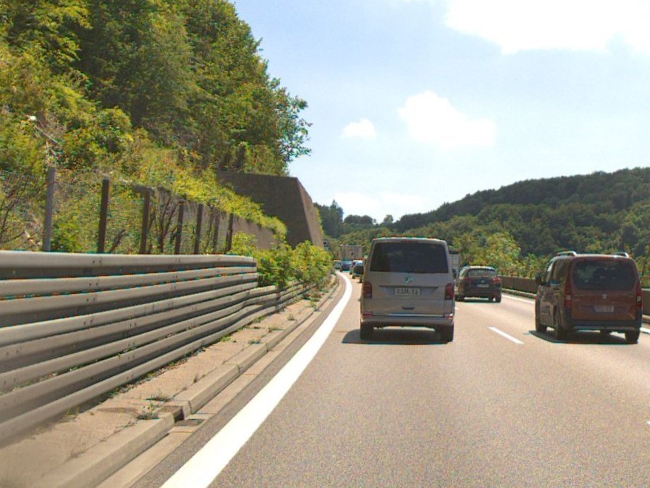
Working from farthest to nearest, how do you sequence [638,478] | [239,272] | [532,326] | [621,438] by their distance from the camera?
[532,326] > [239,272] > [621,438] > [638,478]

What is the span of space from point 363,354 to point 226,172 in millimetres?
56648

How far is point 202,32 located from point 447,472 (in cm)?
7259

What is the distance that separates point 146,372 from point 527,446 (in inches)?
199

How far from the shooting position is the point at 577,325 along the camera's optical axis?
79.8 ft

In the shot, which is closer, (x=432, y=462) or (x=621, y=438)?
(x=432, y=462)

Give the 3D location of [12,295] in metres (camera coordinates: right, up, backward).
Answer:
(-2.17, -0.34, -8.63)

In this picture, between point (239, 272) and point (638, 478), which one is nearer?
point (638, 478)

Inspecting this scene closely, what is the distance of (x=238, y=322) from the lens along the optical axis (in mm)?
22477

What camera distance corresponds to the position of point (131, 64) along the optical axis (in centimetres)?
6698

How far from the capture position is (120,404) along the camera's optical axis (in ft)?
38.4

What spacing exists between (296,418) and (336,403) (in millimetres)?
1054

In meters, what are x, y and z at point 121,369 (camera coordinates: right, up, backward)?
(-2.08, -1.23, -12.55)

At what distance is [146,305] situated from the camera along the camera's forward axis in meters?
13.3

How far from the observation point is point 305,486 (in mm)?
8208

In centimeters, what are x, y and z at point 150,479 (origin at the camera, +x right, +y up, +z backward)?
(-120, -155, -842)

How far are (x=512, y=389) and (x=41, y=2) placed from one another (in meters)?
42.3

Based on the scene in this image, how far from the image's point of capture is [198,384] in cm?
1365

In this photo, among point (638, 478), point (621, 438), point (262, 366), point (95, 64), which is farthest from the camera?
point (95, 64)

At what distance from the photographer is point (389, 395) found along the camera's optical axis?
1361 cm

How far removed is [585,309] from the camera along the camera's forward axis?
79.2 ft

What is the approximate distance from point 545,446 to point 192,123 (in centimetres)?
6614

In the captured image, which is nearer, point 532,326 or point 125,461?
point 125,461
